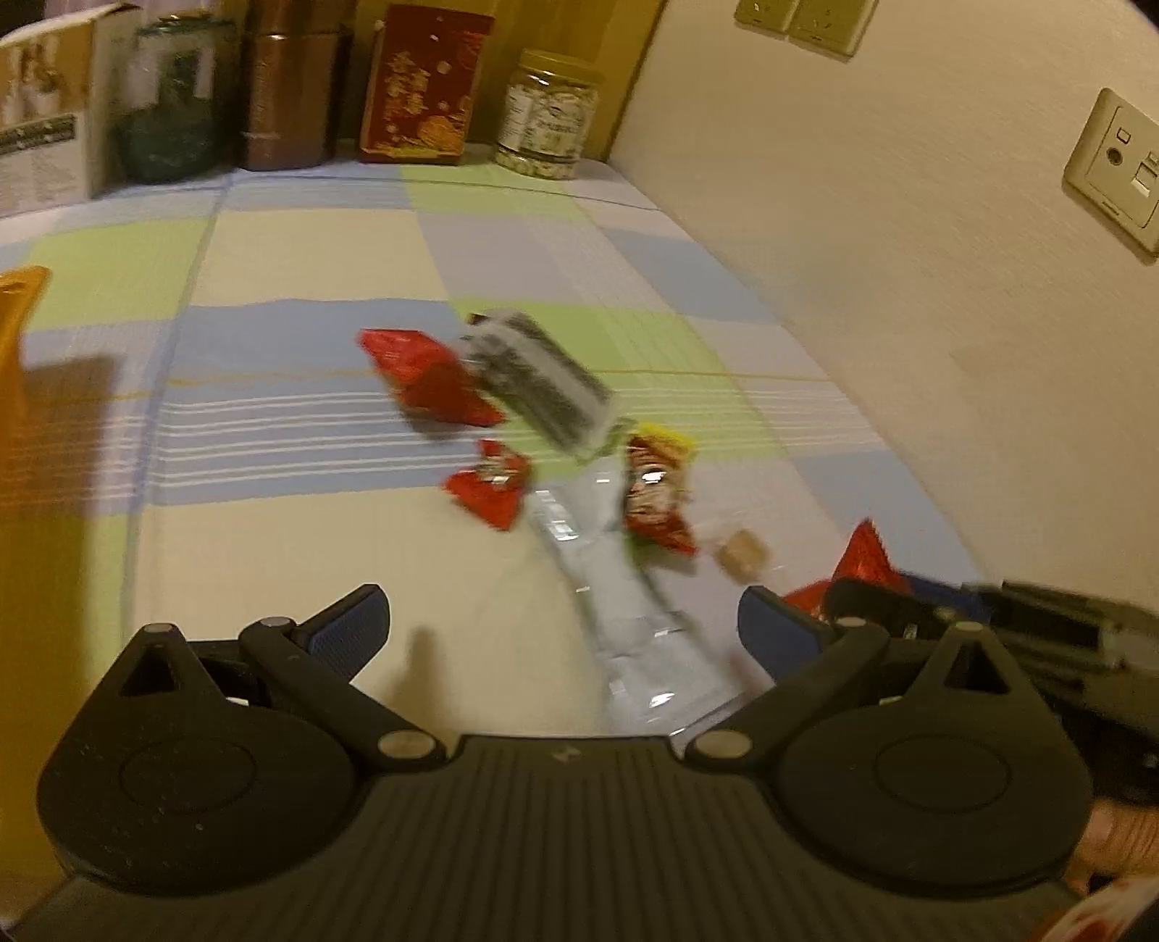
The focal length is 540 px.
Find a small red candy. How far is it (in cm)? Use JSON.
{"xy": [491, 482], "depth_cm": 21.9}
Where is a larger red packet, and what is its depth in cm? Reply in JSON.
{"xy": [425, 378], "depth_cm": 22.0}
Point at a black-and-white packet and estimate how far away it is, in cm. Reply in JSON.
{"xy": [540, 378], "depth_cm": 25.0}
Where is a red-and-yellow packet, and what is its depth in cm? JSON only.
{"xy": [656, 485], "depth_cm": 22.1}
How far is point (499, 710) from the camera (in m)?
0.17
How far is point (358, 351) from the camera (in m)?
0.27
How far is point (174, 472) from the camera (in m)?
0.19
